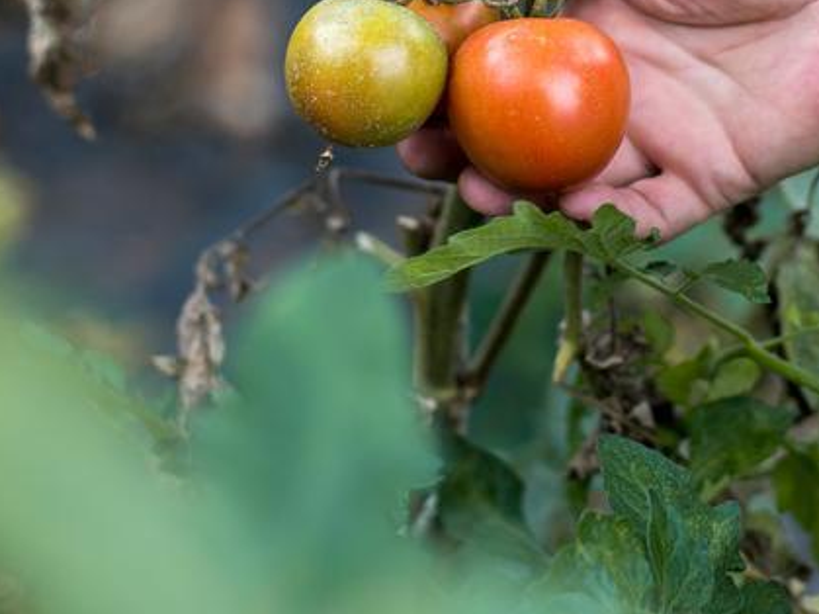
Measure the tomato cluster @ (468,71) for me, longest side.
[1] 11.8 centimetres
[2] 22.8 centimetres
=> [1]
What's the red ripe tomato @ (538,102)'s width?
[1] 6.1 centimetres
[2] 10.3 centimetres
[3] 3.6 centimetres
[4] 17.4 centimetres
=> [1]
